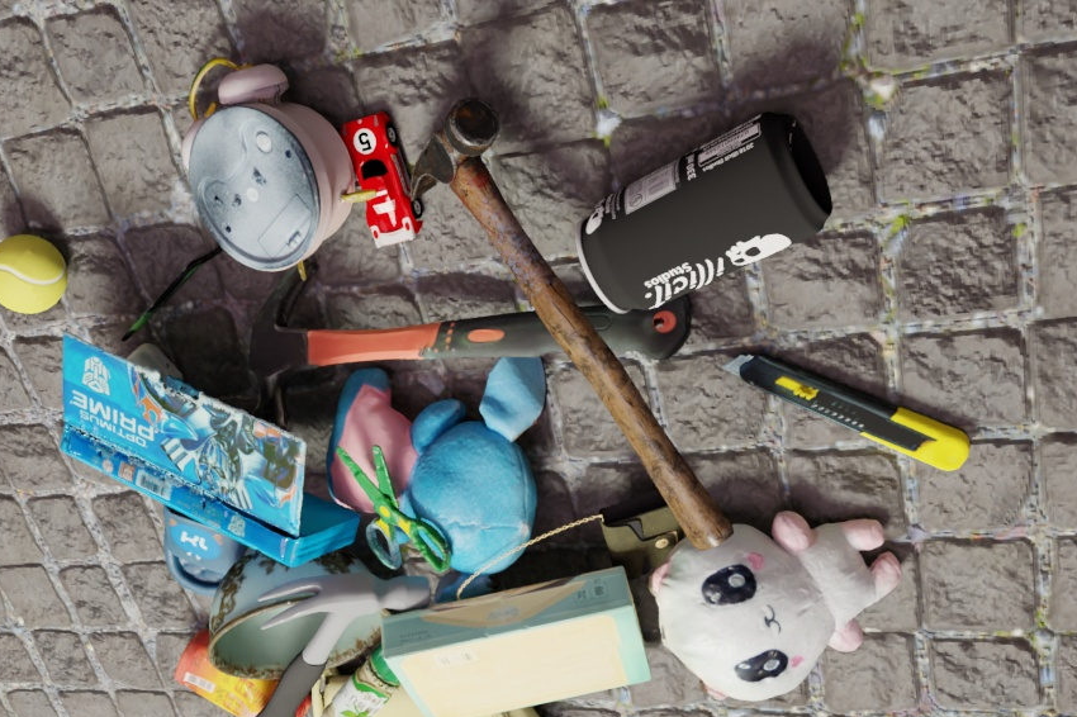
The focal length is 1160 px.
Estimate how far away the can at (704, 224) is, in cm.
74.3
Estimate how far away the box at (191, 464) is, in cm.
91.8
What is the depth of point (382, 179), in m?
0.827
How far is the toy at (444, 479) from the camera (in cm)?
91.6
